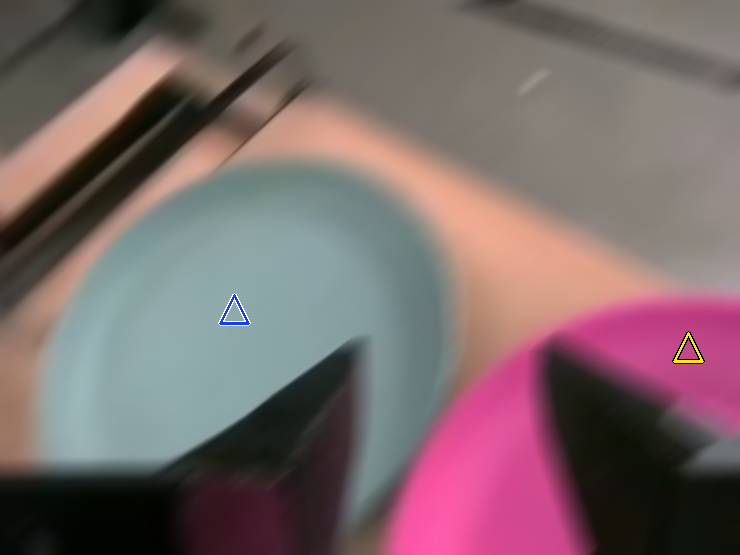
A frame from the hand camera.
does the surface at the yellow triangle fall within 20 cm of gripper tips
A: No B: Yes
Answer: B: Yes
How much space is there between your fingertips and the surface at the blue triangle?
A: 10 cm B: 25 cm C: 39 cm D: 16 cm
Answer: D: 16 cm
